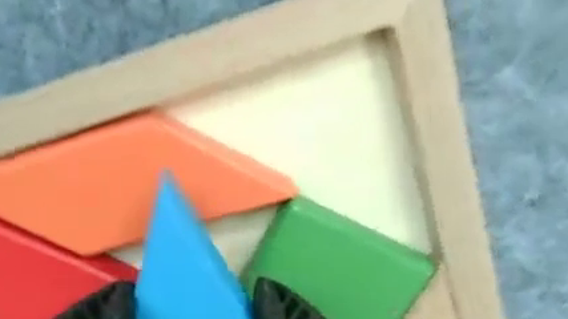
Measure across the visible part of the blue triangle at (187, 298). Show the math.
Physical size ≈ 2.3 cm
Edges: (134, 287), (249, 311)
Size in the image = √((249 - 134)² + (311 - 287)²) = 117 px
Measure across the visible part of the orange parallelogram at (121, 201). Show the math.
Physical size ≈ 2.7 cm
Edges: (101, 126), (133, 243)
Size in the image = √((133 - 101)² + (243 - 126)²) = 121 px
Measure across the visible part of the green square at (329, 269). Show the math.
Physical size ≈ 3.8 cm
Edges: (267, 233), (406, 313)
Size in the image = √((406 - 267)² + (313 - 233)²) = 160 px
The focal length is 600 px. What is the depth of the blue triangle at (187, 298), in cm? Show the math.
Depth = focal length × physical size / size in the image = 600 × 2.3 / 117 = 11.8 cm
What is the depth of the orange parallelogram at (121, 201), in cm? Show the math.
Depth = focal length × physical size / size in the image = 600 × 2.7 / 121 = 13.4 cm
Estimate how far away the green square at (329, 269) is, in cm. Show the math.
Depth = focal length × physical size / size in the image = 600 × 3.8 / 160 = 14.2 cm
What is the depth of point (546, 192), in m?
0.14
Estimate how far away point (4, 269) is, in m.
0.14
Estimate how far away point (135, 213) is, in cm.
13.1
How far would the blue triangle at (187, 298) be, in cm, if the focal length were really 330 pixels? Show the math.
Depth = focal length × physical size / size in the image = 330 × 2.3 / 117 = 6.5 cm
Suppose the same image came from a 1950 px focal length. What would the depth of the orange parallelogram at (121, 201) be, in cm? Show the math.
Depth = focal length × physical size / size in the image = 1950 × 2.7 / 121 = 43.5 cm
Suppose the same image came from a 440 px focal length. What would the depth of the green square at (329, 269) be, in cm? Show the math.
Depth = focal length × physical size / size in the image = 440 × 3.8 / 160 = 10.4 cm
